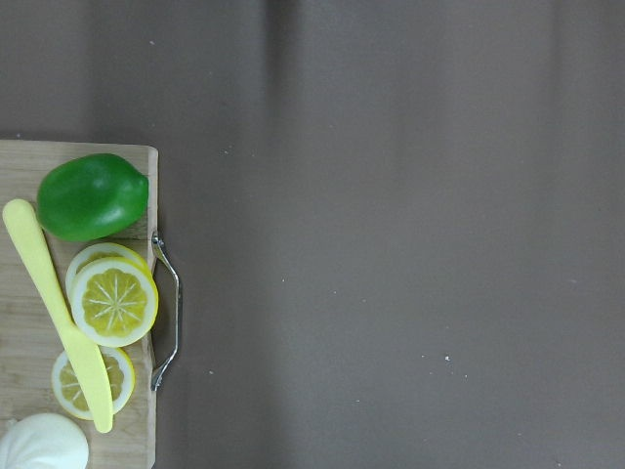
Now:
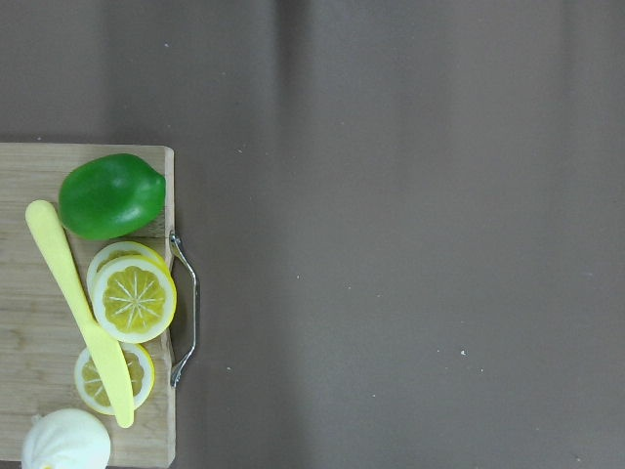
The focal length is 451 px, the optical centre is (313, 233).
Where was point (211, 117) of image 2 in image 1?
[196, 117]
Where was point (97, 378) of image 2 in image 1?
[75, 382]
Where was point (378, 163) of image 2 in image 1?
[365, 167]
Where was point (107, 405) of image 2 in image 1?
[86, 409]
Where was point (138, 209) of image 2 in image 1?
[119, 210]
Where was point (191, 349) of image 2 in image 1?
[173, 353]
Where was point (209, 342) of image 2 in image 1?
[191, 346]
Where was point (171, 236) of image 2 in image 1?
[154, 238]
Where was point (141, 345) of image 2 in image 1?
[121, 349]
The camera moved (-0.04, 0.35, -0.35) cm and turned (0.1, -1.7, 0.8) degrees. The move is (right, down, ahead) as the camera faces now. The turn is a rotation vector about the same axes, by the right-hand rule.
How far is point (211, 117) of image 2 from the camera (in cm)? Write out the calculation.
Match in image 1: (196, 117)
Lens distortion: small
Corrected for the turn = (196, 117) rotated by (-0.1, 1.7, -0.8) degrees = (209, 120)
Shift in y = 120 - 117 = 3 px, too small to triangulate
Depth by eye: about 33.0 cm
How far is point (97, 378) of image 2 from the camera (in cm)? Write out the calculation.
Match in image 1: (75, 382)
Lens distortion: small
Corrected for the turn = (75, 382) rotated by (-0.1, 1.7, -0.8) degrees = (94, 384)
Shift in y = 384 - 378 = 6 px, too small to triangulate
Depth by eye: about 32.9 cm
